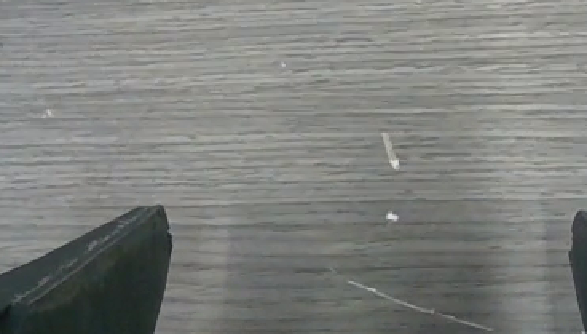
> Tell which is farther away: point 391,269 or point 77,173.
Point 77,173.
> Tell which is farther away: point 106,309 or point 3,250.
Point 3,250.
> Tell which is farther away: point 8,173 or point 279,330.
Point 8,173.
